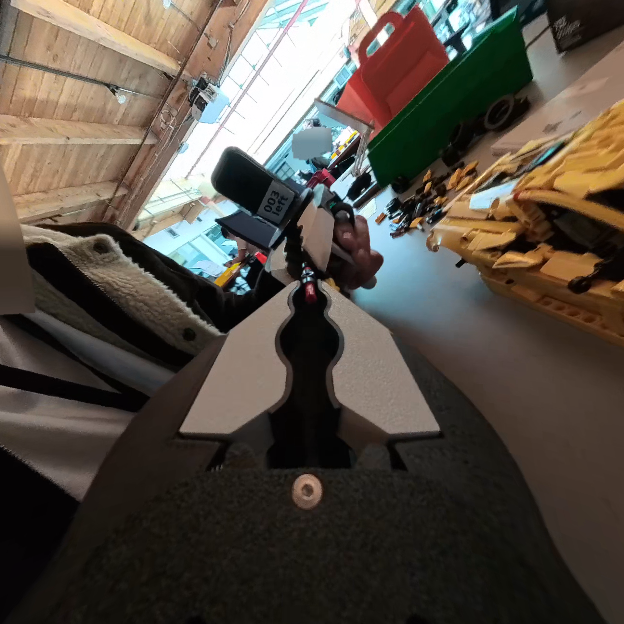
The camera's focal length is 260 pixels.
Given the surface at (36, 24) and the surface at (500, 229), return the one closer to the camera.

surface at (500, 229)

Which of these two is further from the camera: the surface at (434, 34), the surface at (220, 15)?

surface at (220, 15)

How far does the surface at (378, 225) lie from the point of view of this shot? Measure in inches.

20.1

Which of the surface at (370, 101) or the surface at (335, 173) is the shorter distance from the camera?

surface at (370, 101)

